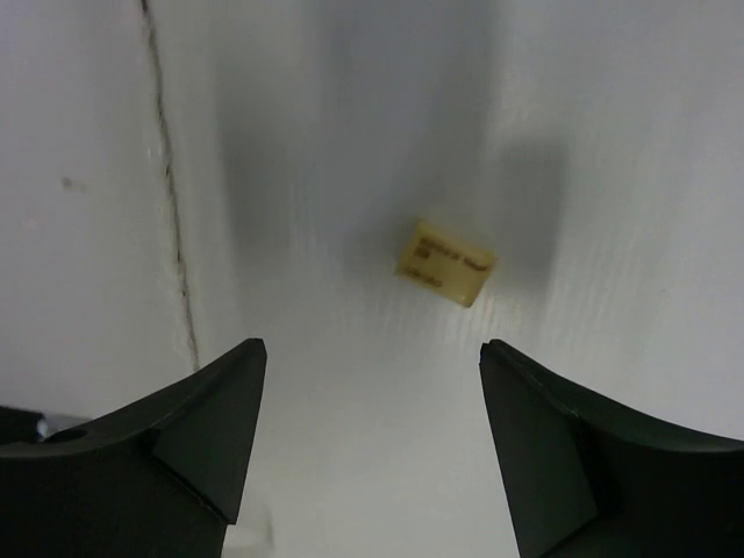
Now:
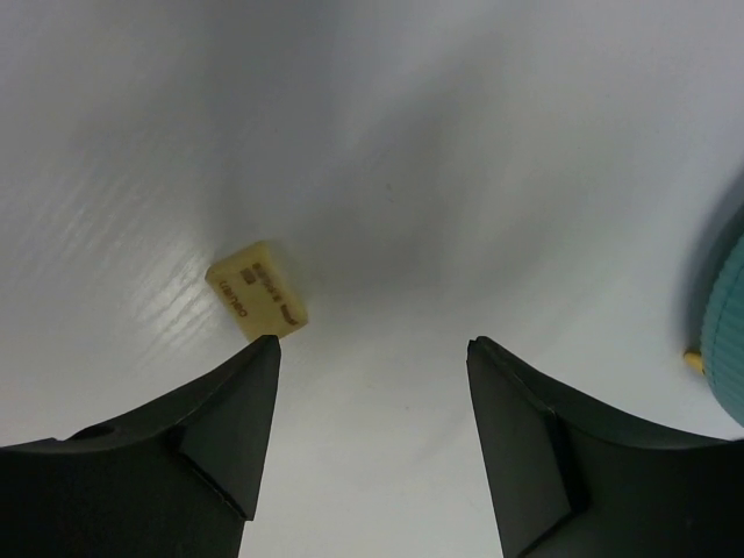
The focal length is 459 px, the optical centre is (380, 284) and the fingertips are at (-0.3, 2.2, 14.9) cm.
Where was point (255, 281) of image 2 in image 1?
[430, 254]
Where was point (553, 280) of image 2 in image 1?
out of view
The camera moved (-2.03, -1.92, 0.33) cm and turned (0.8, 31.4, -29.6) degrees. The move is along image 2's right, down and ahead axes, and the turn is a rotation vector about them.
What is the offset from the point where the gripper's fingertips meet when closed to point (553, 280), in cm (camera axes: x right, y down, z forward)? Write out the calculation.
In image 1: out of view, so can't triangulate
Estimated depth ≈ 18.9 cm
Right of the camera = (x - centre x) · depth / focal length = (553 - 380) · 18.9 / 459 = 7.1 cm
Down from the camera = (y - centre y) · depth / focal length = (280 - 284) · 18.9 / 459 = -0.2 cm
From the fingertips = (right, down, depth) - fingertips = (7.1, -0.2, 18.9) - (-0.3, 2.2, 14.9) = (7.4, -2.4, 4.0) cm
Would the fingertips close on that exact spot? no
